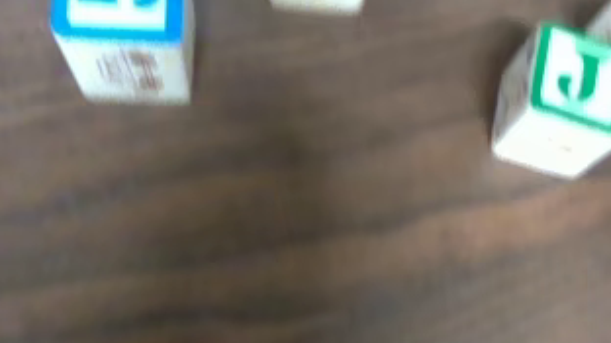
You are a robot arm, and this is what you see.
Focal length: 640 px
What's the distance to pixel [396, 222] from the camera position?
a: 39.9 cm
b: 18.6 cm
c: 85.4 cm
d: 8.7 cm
b
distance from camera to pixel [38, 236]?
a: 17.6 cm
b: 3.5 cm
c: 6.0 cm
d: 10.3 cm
a
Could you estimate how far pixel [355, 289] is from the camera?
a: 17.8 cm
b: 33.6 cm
a
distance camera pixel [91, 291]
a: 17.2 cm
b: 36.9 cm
a
